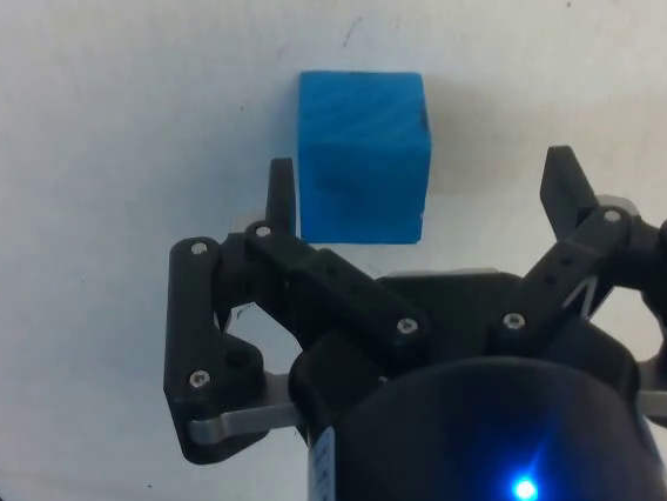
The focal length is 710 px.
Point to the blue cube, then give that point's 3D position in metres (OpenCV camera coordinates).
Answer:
(362, 154), at (0.010, -0.034, 0.257)

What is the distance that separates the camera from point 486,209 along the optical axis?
1.118ft

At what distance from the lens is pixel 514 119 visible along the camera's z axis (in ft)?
1.00

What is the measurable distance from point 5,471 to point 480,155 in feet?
1.36

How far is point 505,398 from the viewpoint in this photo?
0.11m

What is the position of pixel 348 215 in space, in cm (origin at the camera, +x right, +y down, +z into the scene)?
(0.6, -1.3, 27.7)

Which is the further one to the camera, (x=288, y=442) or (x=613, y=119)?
(x=288, y=442)

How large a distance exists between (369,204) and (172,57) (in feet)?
0.33

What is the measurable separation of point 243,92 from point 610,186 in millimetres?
171

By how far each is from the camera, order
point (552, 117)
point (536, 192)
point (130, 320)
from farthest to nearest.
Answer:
1. point (130, 320)
2. point (536, 192)
3. point (552, 117)

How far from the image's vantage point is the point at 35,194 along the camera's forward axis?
1.111 ft

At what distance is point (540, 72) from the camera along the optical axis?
29.1 centimetres

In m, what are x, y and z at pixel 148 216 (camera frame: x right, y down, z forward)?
(-0.090, -0.016, 0.347)

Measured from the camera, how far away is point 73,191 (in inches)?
13.26

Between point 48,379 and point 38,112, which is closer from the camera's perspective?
point 38,112

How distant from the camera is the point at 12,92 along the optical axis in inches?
11.85

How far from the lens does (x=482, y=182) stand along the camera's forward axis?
33.0 cm
